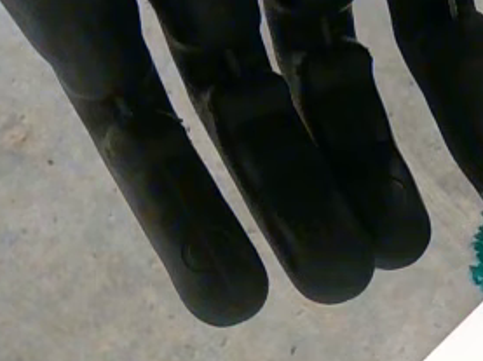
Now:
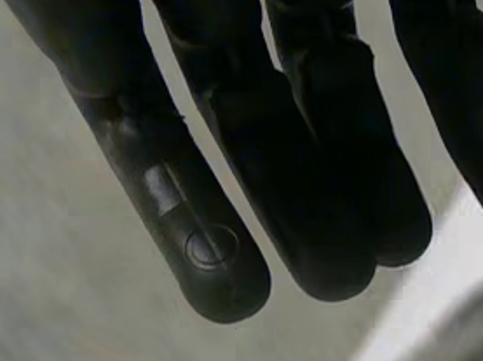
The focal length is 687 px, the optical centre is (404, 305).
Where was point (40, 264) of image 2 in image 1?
out of view
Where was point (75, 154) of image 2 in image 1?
[23, 245]
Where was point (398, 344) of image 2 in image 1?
out of view
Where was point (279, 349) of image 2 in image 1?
out of view
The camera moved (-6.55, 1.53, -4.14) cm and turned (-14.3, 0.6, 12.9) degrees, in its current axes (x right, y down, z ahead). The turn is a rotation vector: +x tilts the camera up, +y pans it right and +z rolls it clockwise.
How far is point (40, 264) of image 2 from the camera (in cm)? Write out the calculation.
Same point in image 1: out of view, so can't triangulate
Depth ≈ 63.6 cm
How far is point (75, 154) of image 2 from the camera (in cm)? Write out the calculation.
Same point in image 1: (23, 245)
Lens distortion: small
Corrected for the turn = (23, 245) rotated by (14.3, -0.6, -12.9) degrees = (-25, 159)
Parallax in x = -25 − 75 = -100 px
Pixels from centre = -25 − 404 = -429 px
Depth = (focal length × move right − pixels from centre × move ahead) / parallax = (687 × (-6.55) − (-429) × (-4.14)) / (-100) = (-4499.85 − 1776.06) / (-100) = -6275.91 / (-100) = 62.8 cm
